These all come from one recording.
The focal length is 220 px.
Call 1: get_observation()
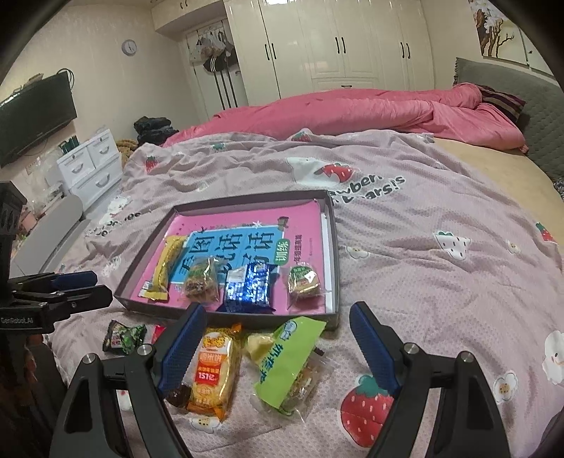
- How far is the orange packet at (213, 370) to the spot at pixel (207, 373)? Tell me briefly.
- Straight line: 7 millimeters.
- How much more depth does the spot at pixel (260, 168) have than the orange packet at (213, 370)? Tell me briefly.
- It's 310 millimeters farther away.
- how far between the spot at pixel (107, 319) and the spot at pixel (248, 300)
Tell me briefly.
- Looks like 243 millimeters.
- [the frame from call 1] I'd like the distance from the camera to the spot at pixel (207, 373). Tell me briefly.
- 167 millimeters.
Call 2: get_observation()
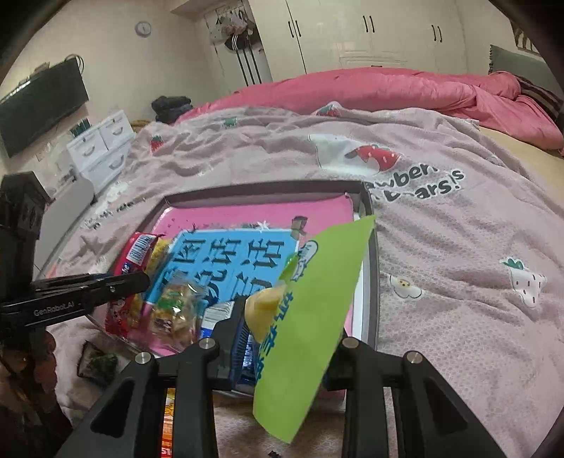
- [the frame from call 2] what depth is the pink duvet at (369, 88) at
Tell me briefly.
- Roughly 464 millimeters.
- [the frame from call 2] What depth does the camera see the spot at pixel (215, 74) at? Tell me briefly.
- About 2395 millimeters.
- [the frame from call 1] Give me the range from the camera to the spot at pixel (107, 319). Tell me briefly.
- I'd say 242 millimeters.
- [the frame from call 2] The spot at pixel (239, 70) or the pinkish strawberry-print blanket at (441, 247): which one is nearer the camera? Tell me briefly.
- The pinkish strawberry-print blanket at (441, 247) is nearer.
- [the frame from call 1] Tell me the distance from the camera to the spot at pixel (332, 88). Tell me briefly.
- The spot at pixel (332, 88) sits about 1960 millimeters away.
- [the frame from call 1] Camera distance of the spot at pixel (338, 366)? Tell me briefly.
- Somewhere near 168 millimeters.
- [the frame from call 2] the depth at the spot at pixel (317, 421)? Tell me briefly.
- That's 105 millimeters.
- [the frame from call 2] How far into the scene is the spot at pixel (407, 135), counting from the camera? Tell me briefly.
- I'd say 306 millimeters.
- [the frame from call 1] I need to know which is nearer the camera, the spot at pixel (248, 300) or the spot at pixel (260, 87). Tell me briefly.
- Going with the spot at pixel (248, 300).
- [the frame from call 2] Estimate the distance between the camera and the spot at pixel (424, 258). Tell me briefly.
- The camera is 170 millimeters from the spot at pixel (424, 258).
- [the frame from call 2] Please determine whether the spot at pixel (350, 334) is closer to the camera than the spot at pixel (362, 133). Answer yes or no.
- Yes
